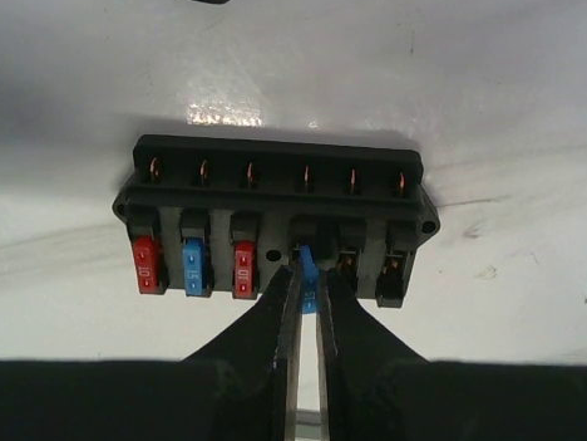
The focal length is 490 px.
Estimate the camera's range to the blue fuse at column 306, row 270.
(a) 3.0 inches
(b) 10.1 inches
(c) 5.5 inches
(c)
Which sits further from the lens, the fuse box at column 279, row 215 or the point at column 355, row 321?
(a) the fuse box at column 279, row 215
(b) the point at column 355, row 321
(a)
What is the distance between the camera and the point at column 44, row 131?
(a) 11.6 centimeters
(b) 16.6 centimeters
(b)
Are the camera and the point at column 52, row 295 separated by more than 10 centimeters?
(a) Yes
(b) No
(a)
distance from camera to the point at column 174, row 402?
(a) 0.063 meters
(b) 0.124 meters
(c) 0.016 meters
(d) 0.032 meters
(d)
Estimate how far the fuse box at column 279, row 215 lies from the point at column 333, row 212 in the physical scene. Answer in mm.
16 millimeters
